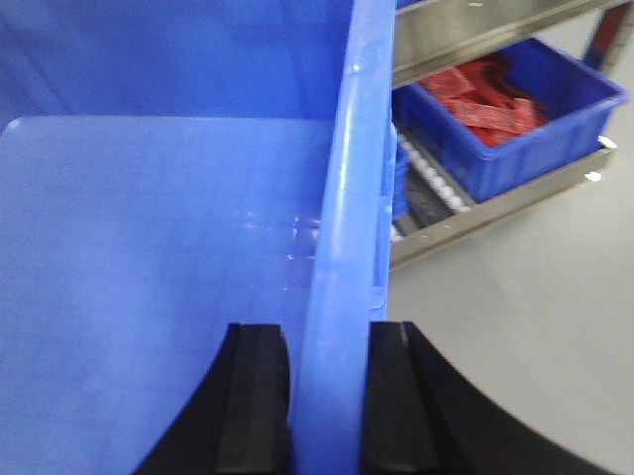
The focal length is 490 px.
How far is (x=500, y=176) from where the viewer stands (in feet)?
3.549

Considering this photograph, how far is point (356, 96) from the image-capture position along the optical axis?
16.5 cm

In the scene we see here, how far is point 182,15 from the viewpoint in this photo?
319mm

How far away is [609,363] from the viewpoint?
115.6 centimetres

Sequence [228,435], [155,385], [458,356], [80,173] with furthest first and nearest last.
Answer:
[458,356] > [80,173] > [155,385] > [228,435]

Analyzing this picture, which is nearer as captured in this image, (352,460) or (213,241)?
(352,460)

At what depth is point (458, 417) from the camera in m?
0.076

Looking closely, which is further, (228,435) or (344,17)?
(344,17)

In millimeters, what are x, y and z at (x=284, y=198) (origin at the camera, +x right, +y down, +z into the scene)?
(-21, -16, 340)

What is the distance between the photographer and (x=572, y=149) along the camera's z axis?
45.06 inches

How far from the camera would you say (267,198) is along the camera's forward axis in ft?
1.122

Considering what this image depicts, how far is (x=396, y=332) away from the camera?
11.2 cm

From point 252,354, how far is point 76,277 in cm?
26.3

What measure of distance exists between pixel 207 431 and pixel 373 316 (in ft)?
0.402

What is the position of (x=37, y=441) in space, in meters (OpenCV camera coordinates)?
(-0.154, 0.122, 0.273)

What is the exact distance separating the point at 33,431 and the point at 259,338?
245 millimetres

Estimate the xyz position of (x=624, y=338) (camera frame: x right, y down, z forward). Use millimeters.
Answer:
(739, 283, 1185)

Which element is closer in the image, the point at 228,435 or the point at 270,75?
the point at 228,435

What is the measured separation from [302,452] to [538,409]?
1.205 meters

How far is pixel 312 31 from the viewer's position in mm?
311

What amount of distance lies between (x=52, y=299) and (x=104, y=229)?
2.20 inches

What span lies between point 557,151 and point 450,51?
1.710 feet

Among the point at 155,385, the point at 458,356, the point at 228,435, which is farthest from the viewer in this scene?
the point at 458,356
